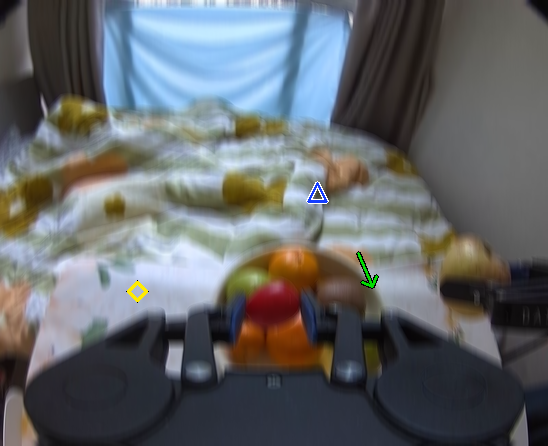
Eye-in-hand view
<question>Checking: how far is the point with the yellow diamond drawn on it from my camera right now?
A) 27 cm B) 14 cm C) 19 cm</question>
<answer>A</answer>
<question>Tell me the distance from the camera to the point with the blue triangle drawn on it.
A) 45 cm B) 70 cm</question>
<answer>B</answer>
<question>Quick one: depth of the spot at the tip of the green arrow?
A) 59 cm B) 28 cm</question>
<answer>B</answer>
